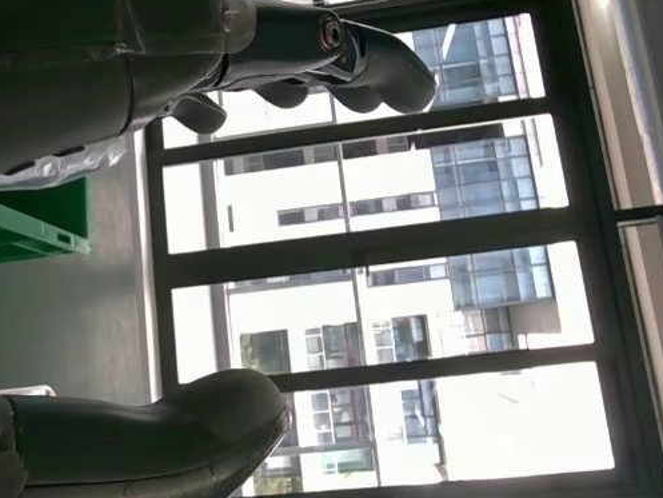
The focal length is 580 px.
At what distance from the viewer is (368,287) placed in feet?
7.30

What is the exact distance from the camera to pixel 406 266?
7.296 ft

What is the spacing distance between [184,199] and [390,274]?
35.10 inches

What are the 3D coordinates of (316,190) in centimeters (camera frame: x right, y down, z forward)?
(-6.3, -23.6, 231.9)

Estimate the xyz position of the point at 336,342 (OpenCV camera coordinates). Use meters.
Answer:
(0.016, 0.356, 2.206)

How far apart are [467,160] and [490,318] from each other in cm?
60.7

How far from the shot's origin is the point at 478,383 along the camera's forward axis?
2115mm

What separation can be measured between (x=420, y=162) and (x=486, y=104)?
32.9 cm

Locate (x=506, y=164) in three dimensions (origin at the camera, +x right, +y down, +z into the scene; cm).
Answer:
(65.8, -31.9, 223.5)

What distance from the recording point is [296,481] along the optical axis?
2115 mm

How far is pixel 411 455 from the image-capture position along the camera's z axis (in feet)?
6.88

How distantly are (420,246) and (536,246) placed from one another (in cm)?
41.6

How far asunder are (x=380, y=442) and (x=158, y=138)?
1.49m

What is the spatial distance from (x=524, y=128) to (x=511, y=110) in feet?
0.29

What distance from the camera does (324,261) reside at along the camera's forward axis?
7.324 feet

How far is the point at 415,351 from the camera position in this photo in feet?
7.11

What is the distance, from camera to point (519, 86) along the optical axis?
225.8 cm

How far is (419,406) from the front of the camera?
6.971ft
